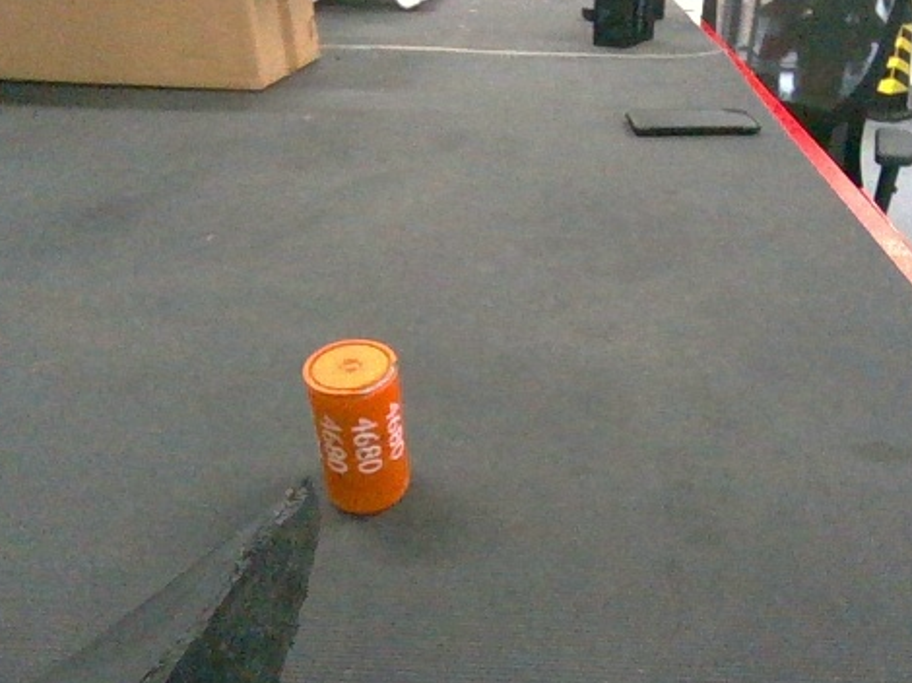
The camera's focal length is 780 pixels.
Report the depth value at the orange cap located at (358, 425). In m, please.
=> Roughly 0.370 meters
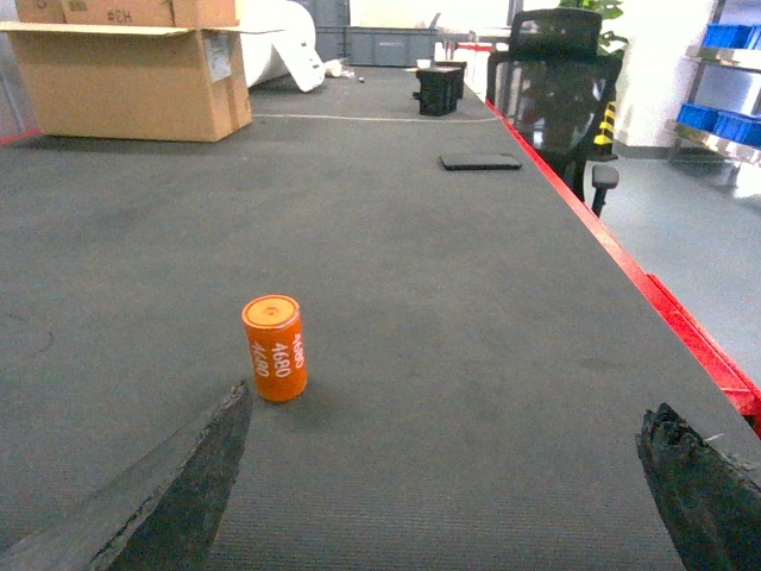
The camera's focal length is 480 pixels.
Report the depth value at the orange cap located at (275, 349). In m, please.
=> Roughly 0.371 meters
